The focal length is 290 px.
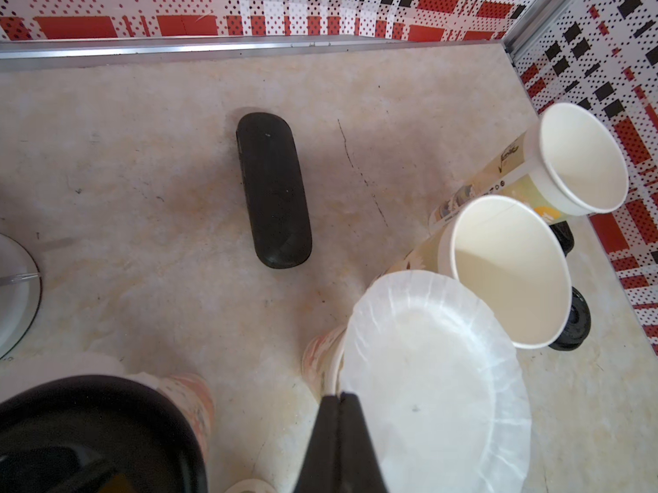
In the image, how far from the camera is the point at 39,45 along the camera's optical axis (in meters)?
0.321

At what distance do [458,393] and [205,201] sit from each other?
27.8 centimetres

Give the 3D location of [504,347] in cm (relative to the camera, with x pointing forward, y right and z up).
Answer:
(14.8, 9.1, -4.9)

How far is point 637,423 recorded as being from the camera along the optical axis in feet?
1.235

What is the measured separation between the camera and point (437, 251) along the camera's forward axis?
17.9cm

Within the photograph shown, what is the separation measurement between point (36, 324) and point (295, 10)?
0.443m

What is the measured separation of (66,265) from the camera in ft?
0.859

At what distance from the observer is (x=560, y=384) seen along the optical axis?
14.21 inches

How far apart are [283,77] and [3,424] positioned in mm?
379

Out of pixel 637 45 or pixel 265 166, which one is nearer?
pixel 265 166

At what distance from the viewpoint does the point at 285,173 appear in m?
0.303

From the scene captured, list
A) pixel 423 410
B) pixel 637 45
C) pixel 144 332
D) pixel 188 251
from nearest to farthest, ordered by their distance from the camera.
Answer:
1. pixel 423 410
2. pixel 144 332
3. pixel 188 251
4. pixel 637 45

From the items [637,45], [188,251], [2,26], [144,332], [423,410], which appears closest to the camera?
[423,410]

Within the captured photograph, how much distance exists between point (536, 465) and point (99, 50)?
661 mm

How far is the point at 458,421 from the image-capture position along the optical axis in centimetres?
13.9

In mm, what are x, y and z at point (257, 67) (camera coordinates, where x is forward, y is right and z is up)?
(367, -88, 210)

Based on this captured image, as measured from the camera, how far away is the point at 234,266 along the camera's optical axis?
0.298 m

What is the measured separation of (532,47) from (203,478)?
0.746 meters

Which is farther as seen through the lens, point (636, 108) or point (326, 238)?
point (636, 108)

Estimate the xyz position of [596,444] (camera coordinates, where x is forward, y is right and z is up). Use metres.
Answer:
(0.353, 0.334, -0.230)

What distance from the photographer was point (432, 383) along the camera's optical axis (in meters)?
0.139

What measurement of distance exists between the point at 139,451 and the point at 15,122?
1.125 feet

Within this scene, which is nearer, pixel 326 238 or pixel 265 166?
pixel 265 166
